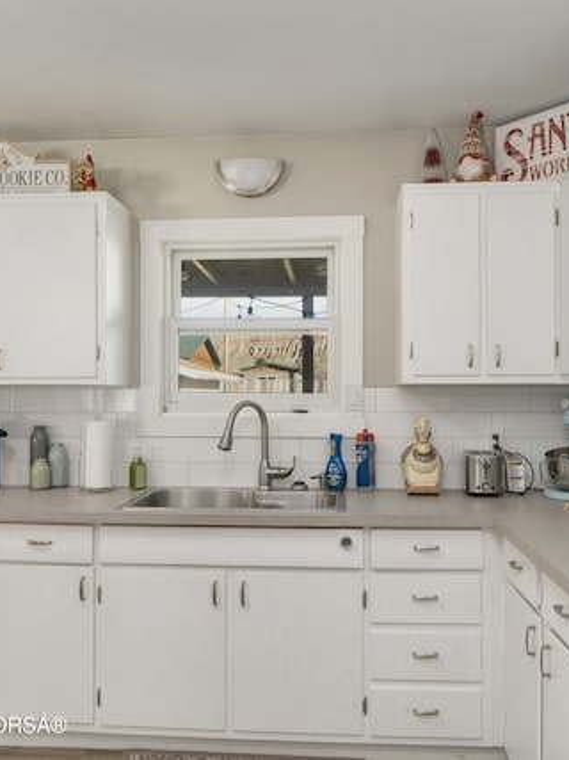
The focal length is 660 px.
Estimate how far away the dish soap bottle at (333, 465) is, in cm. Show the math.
Edges: (336, 432), (334, 491)
True size ≈ 25.7 cm
Size in pixels = √((336 − 334)² + (491 − 432)²) = 59 px
Depth = focal length × true size / size in pixels = 660 × 25.7 / 59 = 287.5 cm
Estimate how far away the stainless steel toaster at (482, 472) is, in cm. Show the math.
Edges: (484, 449), (484, 496)
True size ≈ 19.5 cm
Size in pixels = 496 − 449 = 47 px
Depth = focal length × true size / size in pixels = 660 × 19.5 / 47 = 273.8 cm
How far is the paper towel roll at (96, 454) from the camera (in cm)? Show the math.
Edges: (99, 418), (97, 491)
True size ≈ 31.4 cm
Size in pixels = √((99 − 97)² + (491 − 418)²) = 73 px
Depth = focal length × true size / size in pixels = 660 × 31.4 / 73 = 283.9 cm
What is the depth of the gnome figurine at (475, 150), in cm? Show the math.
Edges: (474, 112), (474, 182)
True size ≈ 29.4 cm
Size in pixels = 182 − 112 = 70 px
Depth = focal length × true size / size in pixels = 660 × 29.4 / 70 = 277.2 cm
